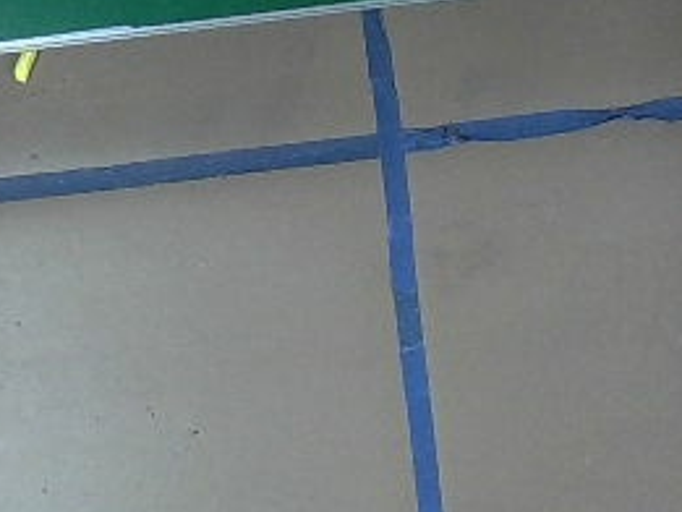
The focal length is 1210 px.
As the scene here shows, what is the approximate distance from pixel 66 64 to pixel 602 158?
22.5cm

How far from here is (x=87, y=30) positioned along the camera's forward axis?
416mm

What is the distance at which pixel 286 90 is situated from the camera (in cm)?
49.7

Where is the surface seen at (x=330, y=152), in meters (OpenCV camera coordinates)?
(-0.004, -0.043, 0.500)

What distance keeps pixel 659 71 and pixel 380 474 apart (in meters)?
0.203

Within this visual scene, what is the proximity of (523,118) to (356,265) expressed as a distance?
92mm

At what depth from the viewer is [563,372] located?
513 mm

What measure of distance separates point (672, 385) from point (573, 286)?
5.9cm

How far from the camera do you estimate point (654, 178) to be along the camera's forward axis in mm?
506

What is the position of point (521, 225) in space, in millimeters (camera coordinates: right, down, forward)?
(74, -13, 506)

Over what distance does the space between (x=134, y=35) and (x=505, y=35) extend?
16.1 cm

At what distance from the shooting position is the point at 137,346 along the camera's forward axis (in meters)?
0.505

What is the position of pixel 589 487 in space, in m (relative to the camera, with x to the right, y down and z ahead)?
(0.103, 0.097, 0.519)

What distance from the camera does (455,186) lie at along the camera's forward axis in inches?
19.82

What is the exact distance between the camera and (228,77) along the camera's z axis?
495 mm

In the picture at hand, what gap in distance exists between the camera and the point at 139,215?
49.9 cm

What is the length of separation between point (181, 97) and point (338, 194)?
0.250 ft

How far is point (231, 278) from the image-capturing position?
0.504 metres
